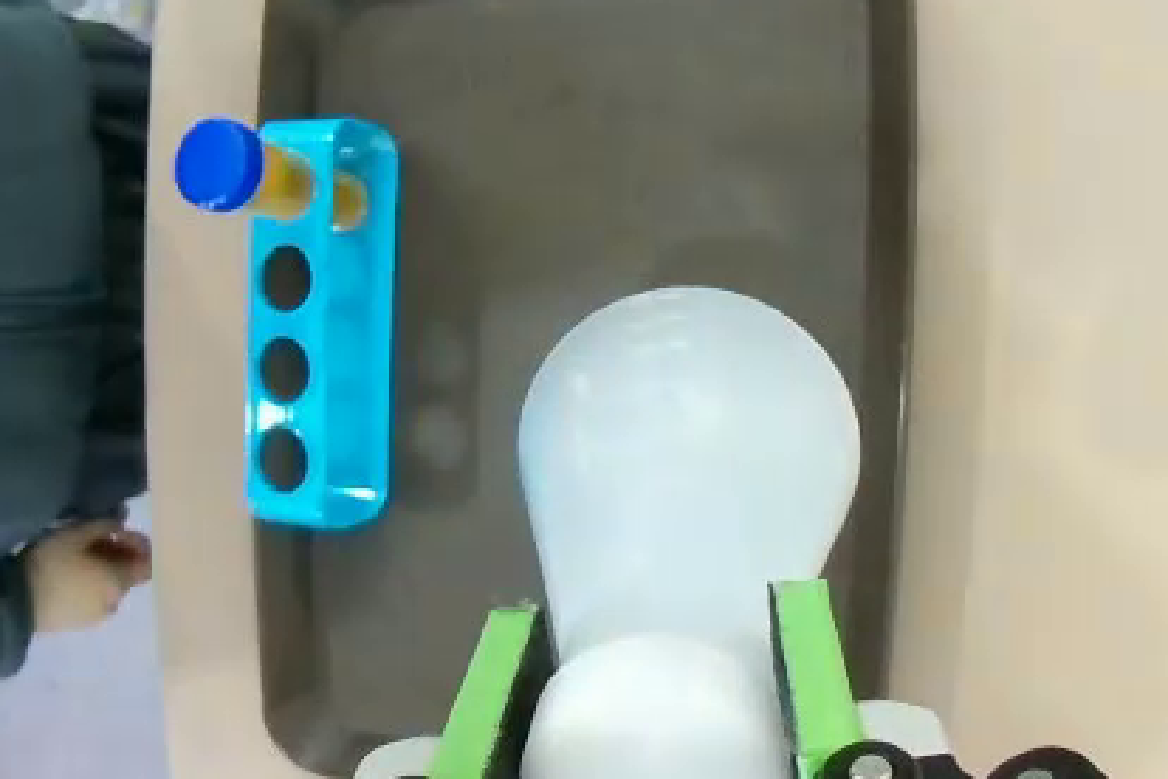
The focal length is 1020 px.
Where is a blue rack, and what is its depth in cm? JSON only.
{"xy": [345, 365], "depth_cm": 42.6}
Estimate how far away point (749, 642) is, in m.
0.14
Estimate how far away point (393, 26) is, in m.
0.45
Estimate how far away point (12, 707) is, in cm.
183.7
